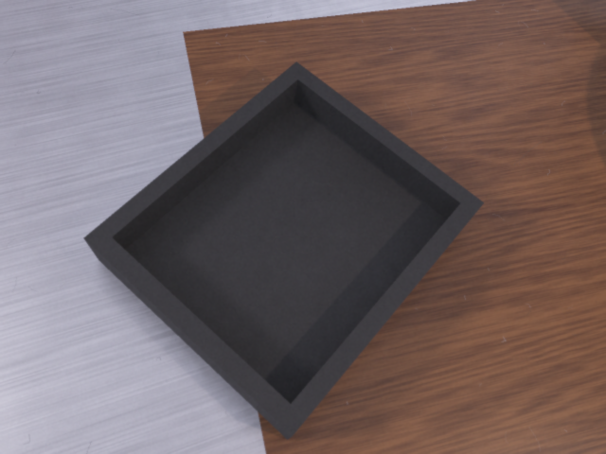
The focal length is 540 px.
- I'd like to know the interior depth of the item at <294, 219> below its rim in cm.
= 2
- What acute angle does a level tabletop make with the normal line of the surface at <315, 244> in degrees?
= 90
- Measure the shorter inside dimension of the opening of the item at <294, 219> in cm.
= 11
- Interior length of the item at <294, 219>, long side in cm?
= 13
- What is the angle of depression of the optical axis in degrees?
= 65
